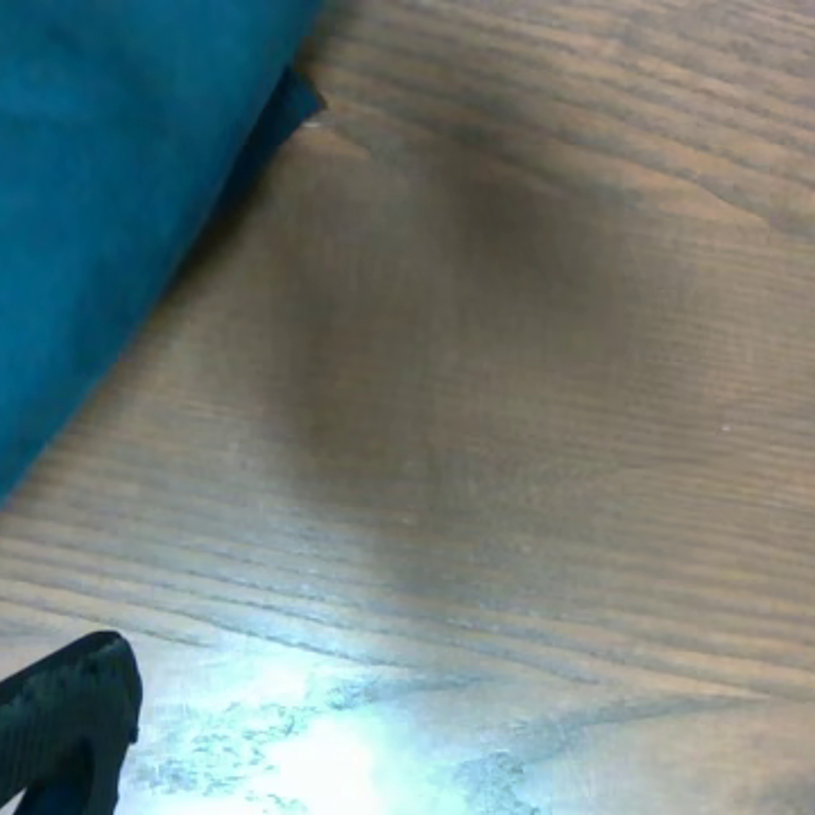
jaw alignment to the navy garment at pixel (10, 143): Left 0.117 m, up 0.052 m.
measured depth of the navy garment: 0.181 m.
